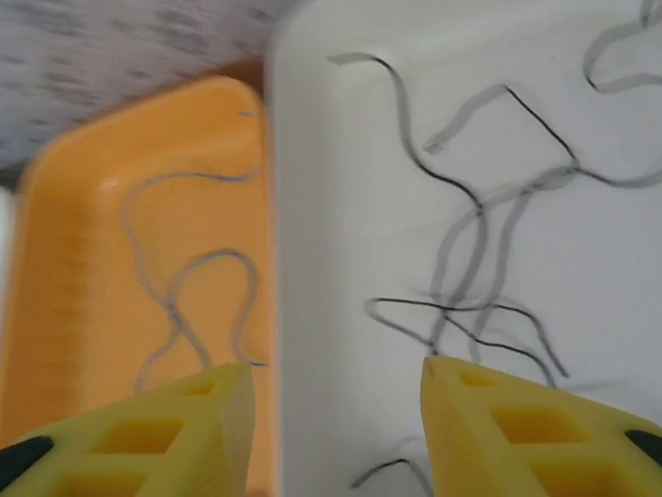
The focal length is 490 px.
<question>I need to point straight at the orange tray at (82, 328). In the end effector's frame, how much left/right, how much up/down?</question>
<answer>Left by 219 mm; down by 212 mm</answer>
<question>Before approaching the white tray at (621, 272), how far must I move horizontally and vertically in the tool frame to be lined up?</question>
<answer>Right by 168 mm; down by 86 mm</answer>
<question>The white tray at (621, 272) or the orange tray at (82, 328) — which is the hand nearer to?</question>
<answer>The white tray</answer>
